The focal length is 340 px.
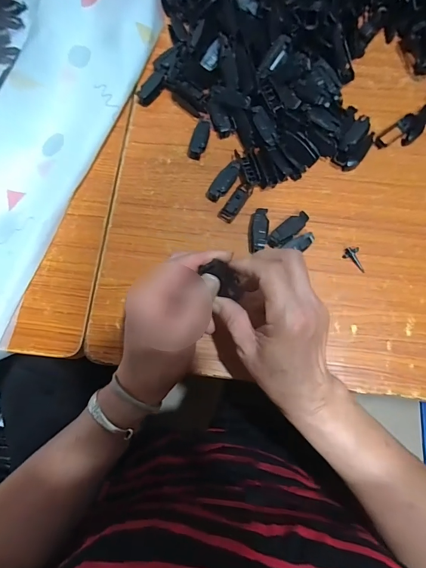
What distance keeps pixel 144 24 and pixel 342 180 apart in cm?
29.7

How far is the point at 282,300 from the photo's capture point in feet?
0.83

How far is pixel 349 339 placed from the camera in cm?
35.4

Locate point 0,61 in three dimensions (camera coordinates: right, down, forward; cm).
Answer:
(-27.2, -28.5, 43.7)

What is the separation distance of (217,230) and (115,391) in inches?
7.97

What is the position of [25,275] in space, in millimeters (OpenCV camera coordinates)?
(-202, -9, 367)

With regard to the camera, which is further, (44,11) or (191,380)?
(191,380)

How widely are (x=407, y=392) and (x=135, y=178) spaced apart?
37.3 cm

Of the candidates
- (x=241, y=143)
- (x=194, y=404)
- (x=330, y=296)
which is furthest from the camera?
(x=194, y=404)

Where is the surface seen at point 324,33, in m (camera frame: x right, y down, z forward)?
(0.132, -0.295, 0.402)

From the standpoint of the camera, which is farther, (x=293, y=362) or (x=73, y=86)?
(x=73, y=86)

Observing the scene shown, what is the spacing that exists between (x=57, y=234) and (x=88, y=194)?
0.189ft

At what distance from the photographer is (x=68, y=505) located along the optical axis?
265mm

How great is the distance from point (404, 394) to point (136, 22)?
0.51 m

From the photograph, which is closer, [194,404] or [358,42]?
[358,42]

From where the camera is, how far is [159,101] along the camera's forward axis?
1.404 ft

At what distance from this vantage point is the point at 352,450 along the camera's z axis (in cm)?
26.8

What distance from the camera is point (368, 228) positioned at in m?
0.39

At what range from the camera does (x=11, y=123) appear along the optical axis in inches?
15.22

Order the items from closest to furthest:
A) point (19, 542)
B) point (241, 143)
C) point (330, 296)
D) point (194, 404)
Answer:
point (19, 542) < point (330, 296) < point (241, 143) < point (194, 404)

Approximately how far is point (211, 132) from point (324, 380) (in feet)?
1.02

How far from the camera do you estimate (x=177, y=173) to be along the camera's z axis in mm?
403

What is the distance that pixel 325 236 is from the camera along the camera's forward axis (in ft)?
1.25
